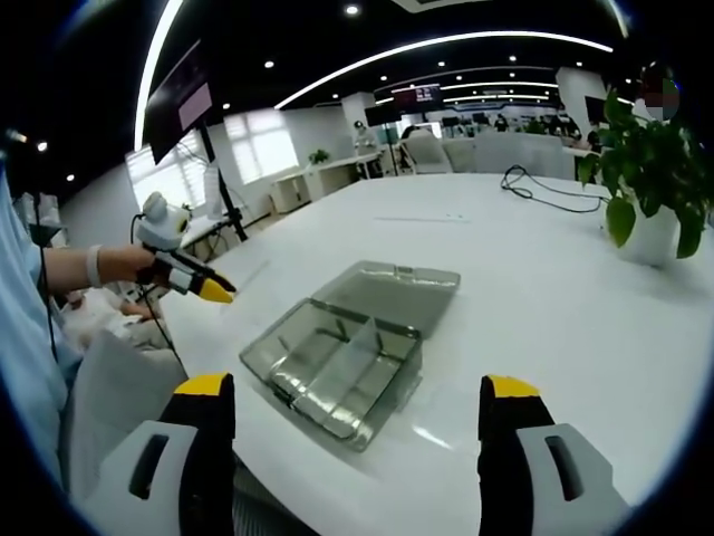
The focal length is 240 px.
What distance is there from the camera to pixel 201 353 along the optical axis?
31.0 cm

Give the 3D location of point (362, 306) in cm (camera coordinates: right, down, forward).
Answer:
(0.5, 4.0, 28.1)

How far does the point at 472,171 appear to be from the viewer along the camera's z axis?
54.40 inches

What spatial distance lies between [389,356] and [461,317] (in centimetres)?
9.8

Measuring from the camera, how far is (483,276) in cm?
31.0

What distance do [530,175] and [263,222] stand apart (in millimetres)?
4412

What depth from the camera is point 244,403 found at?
0.716ft

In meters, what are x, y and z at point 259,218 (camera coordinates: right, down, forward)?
(-2.093, -1.165, 4.628)

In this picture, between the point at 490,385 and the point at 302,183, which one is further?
the point at 302,183

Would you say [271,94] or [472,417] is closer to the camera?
[472,417]

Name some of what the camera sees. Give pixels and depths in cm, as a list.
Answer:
- box [324, 385]: 21.4 cm

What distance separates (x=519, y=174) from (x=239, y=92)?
503.7 cm

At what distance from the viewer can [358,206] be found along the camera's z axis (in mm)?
803

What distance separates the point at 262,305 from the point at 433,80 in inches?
240.95

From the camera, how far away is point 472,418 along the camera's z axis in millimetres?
154

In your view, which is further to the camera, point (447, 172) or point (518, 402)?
point (447, 172)

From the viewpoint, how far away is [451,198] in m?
0.651

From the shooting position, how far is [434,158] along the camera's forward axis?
5.924 feet
